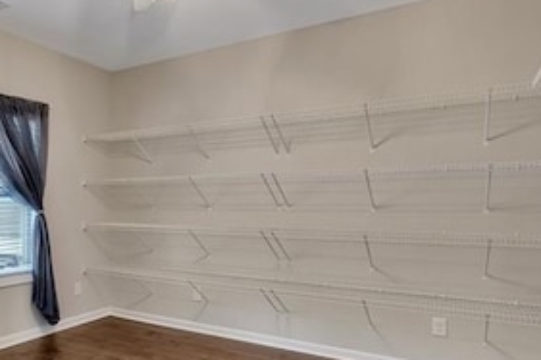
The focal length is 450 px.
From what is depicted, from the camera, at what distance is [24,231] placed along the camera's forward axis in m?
3.58

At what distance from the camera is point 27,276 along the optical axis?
3457 millimetres

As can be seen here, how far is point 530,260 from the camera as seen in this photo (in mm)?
3125

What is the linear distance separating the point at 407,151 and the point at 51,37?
2924 millimetres

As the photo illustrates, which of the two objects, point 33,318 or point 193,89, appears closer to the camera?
point 33,318

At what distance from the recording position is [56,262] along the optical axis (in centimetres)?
375

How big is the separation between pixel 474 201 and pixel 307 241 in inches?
45.0

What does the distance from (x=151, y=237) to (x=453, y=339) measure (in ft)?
8.43

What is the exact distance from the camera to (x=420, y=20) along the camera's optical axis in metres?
3.43

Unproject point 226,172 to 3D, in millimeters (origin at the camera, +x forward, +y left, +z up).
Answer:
(3952, 434, 58)

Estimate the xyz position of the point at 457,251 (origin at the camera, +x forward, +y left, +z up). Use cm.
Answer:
(327, -116, -48)

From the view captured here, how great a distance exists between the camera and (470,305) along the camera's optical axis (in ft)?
10.4

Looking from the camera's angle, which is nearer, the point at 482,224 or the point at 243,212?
the point at 482,224

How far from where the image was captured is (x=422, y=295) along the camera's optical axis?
129 inches

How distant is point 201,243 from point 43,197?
1.45 meters

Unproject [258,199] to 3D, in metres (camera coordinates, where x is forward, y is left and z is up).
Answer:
(3.83, 0.15, -0.17)

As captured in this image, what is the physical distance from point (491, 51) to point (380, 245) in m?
1.44

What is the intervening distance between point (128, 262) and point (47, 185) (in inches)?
44.1

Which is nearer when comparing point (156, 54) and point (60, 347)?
point (60, 347)

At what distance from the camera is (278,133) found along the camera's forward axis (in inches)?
149

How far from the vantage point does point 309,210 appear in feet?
12.0
